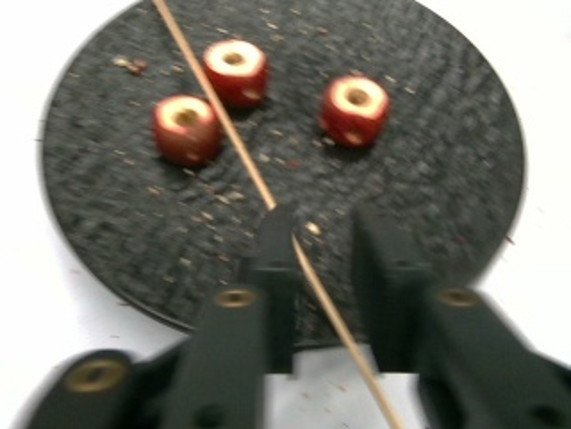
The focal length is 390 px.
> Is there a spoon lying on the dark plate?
No, there is no spoon on the plate.
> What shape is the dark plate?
Round
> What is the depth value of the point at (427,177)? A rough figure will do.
Somewhere near 169 mm.
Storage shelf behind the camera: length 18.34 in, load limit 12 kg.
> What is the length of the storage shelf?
18.34 in
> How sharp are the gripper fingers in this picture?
The gripper fingers look blurry and out of focus.
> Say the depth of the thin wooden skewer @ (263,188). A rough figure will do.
The thin wooden skewer @ (263,188) sits about 165 mm away.
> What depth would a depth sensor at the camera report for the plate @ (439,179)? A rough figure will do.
It's 168 mm away.
